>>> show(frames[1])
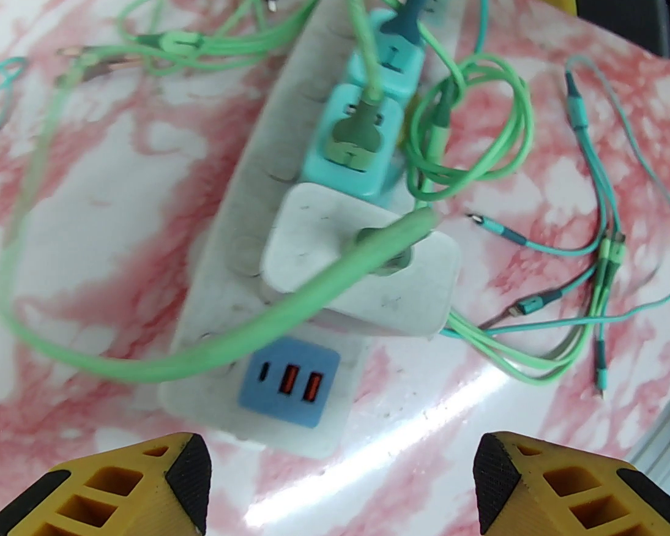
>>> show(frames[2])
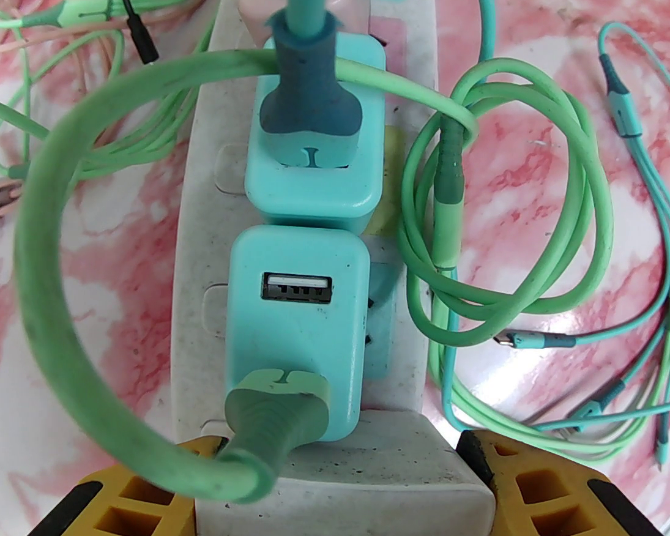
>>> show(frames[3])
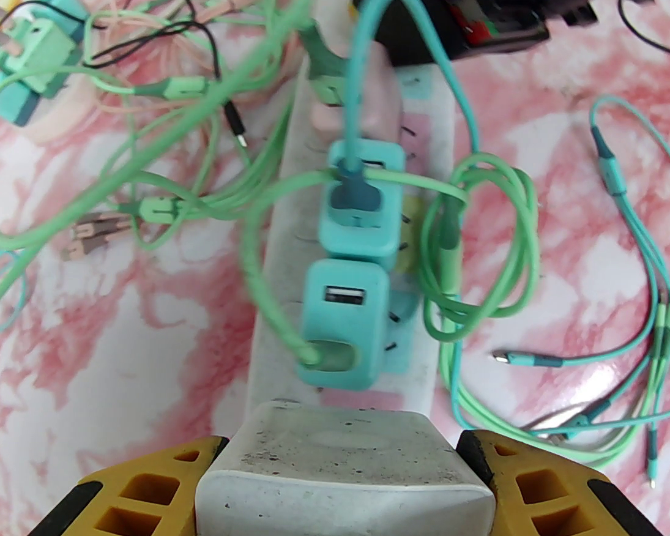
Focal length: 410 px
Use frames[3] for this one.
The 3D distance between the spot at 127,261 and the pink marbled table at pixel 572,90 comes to 11.4in.
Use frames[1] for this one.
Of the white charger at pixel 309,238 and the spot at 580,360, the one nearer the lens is the white charger at pixel 309,238.
